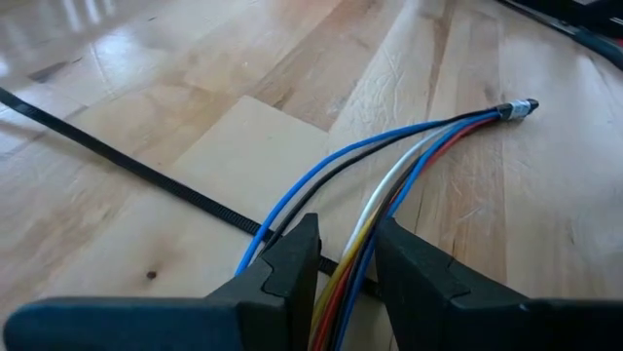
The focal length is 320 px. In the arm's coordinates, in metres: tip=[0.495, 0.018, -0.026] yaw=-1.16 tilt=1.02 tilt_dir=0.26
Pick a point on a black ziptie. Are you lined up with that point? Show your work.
Black ziptie: at (16, 103)
Going straight down, the gripper lands at: (328, 255)
Gap right in the picture ≈ -0.138 m
Gap up in the picture ≈ 0.057 m
Picture right, in the arm's axes = (cos(yaw), sin(yaw)) = (cos(-1.16), sin(-1.16)) = (0.399, -0.917)
Picture up, in the arm's axes = (-sin(yaw), cos(yaw)) = (0.917, 0.399)
Move = gap right × picture right + gap up × picture up = -0.138 × (0.399, -0.917) + 0.057 × (0.917, 0.399) = (-0.003, 0.149) m
Goal = tip + move = (0.495, 0.018) + (-0.003, 0.149) = (0.492, 0.167) m
Length of the move = √((-0.003)² + 0.149²) = 0.149 m
Lined up (within 0.02 m)? 0.149 ≥ 0.02, so no
